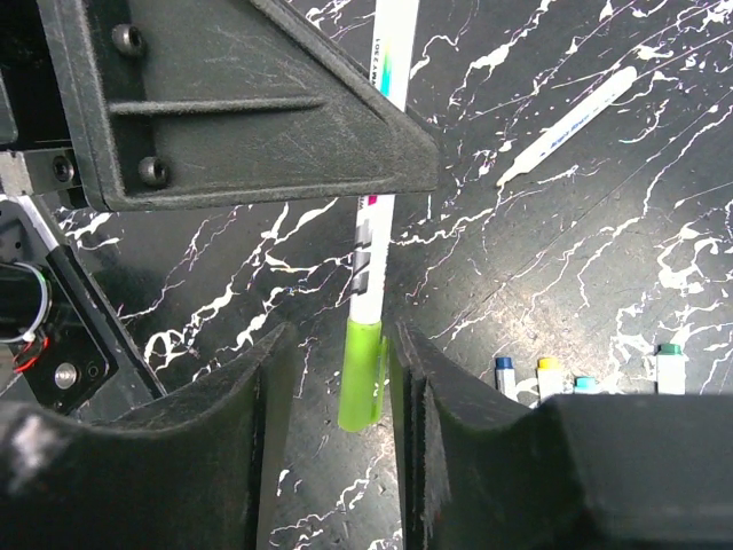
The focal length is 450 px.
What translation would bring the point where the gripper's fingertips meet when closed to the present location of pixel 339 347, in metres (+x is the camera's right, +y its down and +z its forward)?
(-0.011, 0.031, 0.163)

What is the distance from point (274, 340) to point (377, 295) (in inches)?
1.43

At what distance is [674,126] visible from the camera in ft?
0.936

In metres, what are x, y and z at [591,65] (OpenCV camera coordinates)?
(0.152, -0.145, 0.303)

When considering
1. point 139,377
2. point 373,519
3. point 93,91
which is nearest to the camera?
point 93,91

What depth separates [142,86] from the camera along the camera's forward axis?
4.31 inches

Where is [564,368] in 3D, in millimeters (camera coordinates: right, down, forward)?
(122, 55, 278)

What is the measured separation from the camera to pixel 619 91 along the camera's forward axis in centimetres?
29.4

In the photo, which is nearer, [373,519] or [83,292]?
[373,519]

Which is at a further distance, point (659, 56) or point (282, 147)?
point (659, 56)

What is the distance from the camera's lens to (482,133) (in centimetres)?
31.3

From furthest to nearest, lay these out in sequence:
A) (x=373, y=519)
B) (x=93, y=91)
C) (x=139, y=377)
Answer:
1. (x=139, y=377)
2. (x=373, y=519)
3. (x=93, y=91)

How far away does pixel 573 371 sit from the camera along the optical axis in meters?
0.276

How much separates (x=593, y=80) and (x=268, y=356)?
0.303 m

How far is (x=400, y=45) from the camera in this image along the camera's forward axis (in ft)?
0.369

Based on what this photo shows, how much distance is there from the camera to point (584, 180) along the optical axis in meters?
0.293

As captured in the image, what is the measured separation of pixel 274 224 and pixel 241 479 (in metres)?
0.276

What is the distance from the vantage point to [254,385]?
92mm

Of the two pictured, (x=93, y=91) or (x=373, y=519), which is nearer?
(x=93, y=91)

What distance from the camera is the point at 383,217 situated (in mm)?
129

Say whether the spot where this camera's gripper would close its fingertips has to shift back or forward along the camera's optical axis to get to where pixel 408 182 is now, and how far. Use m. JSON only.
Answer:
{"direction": "back", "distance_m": 0.031}

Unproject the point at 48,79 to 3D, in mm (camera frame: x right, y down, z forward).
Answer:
(-78, -49, 109)

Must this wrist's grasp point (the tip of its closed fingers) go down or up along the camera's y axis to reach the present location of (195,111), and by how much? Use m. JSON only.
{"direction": "up", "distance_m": 0.057}

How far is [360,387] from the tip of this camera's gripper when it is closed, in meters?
0.022

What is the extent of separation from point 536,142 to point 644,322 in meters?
0.134

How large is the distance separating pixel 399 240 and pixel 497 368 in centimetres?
10.7

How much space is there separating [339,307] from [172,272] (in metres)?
0.141
